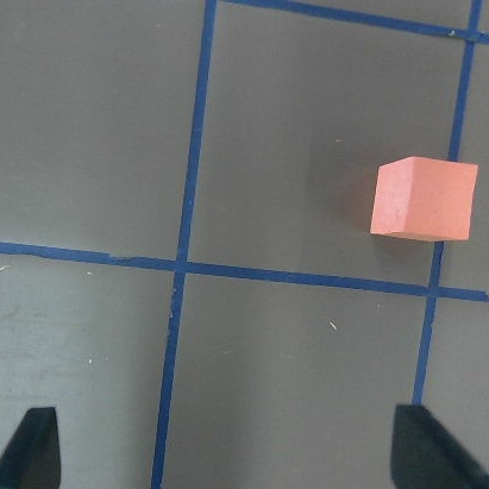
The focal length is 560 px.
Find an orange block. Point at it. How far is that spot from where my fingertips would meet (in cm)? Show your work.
Where the fingertips would meet: at (224, 418), depth ≈ 15.9 cm
Orange block: at (425, 195), depth ≈ 44.9 cm
Forward = object depth − fingertip depth = 44.9 − 15.9 = 29.0 cm
Right of the fingertips ≈ 18.3 cm
Down from the fingertips ≈ -11.0 cm
Distance = √(forward² + right² + down²) = √(29.0² + 18.3² + (-11.0)²) = 36.0 cm
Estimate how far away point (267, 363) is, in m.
0.51
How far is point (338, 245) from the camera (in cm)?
50.7
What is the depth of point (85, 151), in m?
0.47
